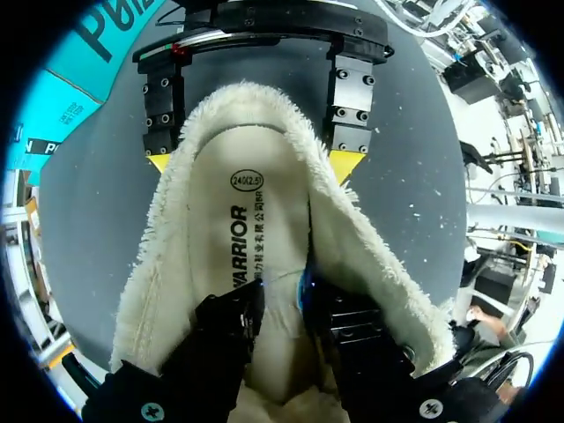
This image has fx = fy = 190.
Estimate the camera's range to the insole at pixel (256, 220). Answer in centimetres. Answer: 10.0 centimetres, roughly.
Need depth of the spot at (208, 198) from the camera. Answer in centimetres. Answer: It's about 9.5 centimetres away.
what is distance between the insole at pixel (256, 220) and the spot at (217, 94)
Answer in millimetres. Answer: About 68 millimetres.
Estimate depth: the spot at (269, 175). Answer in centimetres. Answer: Roughly 9.6 centimetres from the viewpoint.
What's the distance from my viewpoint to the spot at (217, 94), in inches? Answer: Estimated at 2.7 inches.
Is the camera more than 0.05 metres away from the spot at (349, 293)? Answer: yep
